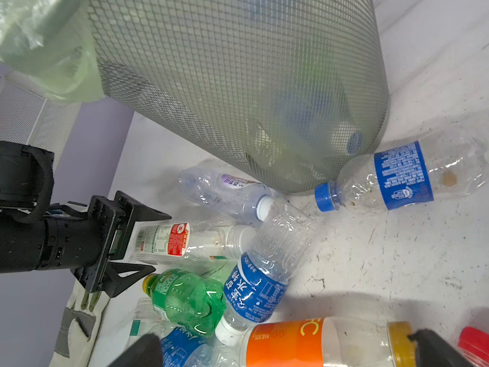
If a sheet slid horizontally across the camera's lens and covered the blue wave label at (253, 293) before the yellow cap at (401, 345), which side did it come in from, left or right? left
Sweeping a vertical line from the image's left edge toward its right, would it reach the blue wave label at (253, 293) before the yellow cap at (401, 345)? yes
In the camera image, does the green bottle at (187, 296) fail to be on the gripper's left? no
